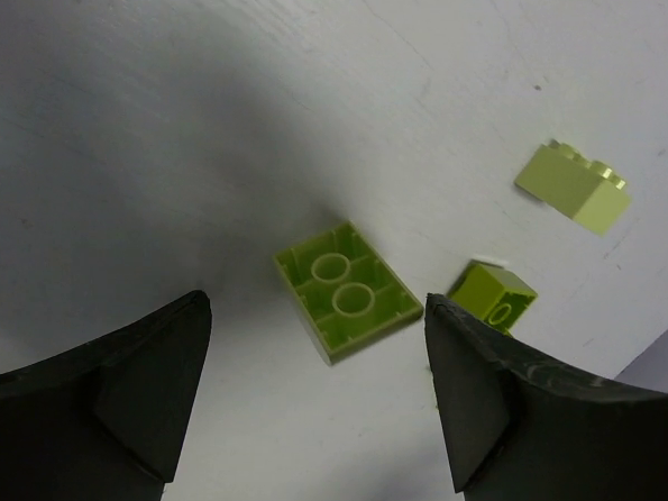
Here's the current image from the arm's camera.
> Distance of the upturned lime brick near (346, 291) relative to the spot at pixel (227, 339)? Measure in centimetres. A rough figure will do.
6 cm.
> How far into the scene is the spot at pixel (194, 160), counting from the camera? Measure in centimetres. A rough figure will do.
12 cm.
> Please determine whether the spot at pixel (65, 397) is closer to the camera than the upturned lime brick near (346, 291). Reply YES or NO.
YES.
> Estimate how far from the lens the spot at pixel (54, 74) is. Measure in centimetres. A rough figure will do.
10 cm.
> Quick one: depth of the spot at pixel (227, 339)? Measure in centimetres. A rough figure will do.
17 cm.
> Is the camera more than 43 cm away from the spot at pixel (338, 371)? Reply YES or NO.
NO.
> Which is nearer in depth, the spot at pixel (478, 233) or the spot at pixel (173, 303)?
The spot at pixel (173, 303).
